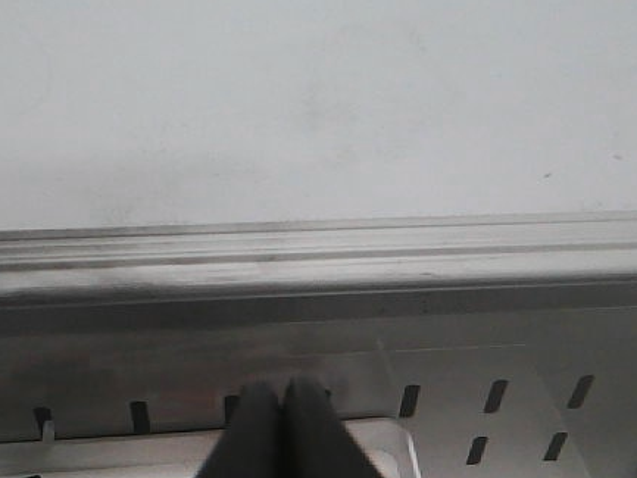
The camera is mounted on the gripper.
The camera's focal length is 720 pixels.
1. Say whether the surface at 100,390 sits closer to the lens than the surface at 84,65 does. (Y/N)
N
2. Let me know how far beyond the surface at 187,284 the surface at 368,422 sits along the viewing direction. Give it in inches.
approximately 5.3 inches
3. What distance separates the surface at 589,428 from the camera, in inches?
approximately 14.1 inches
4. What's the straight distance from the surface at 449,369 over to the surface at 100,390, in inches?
approximately 5.9 inches
